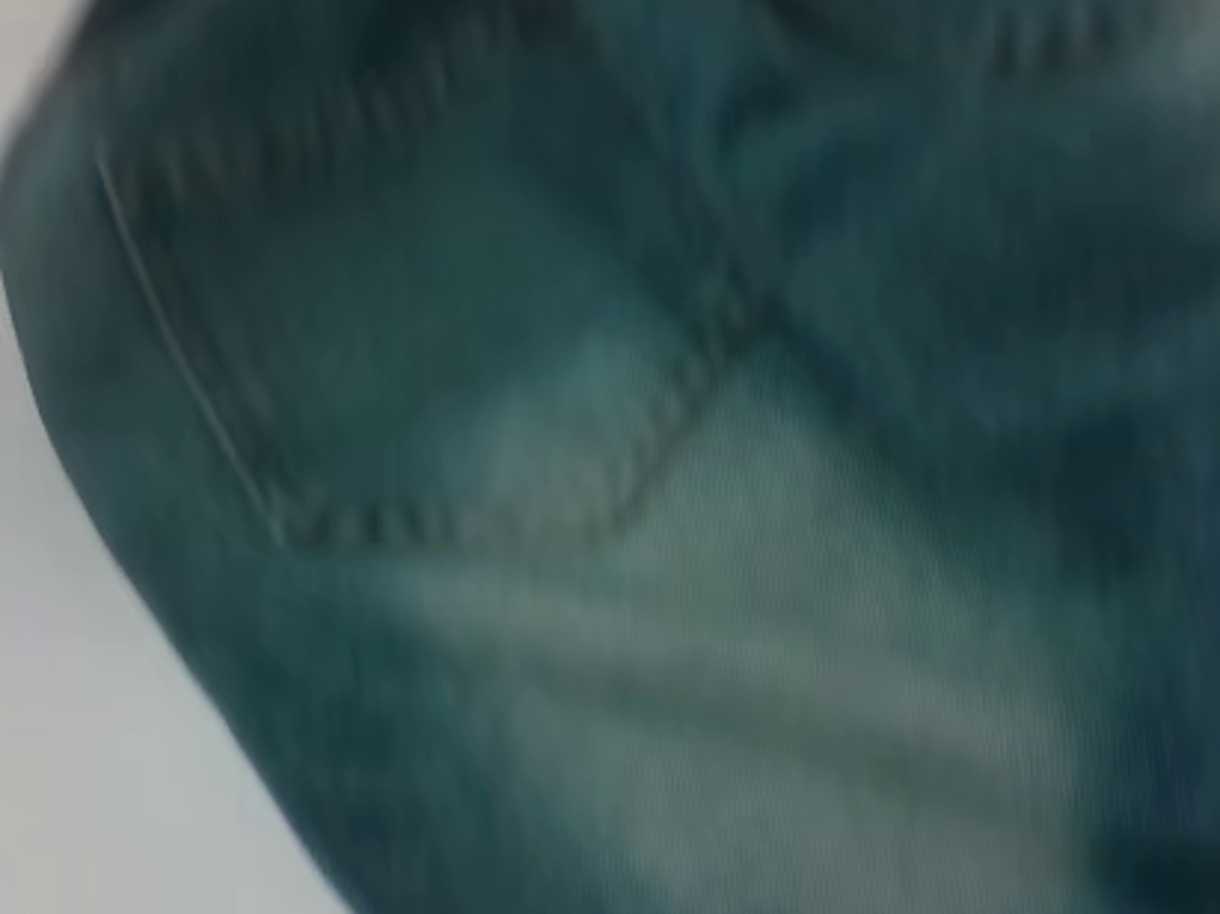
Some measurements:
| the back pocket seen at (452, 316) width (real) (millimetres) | 108 |
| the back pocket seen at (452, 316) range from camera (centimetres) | 36.6 |
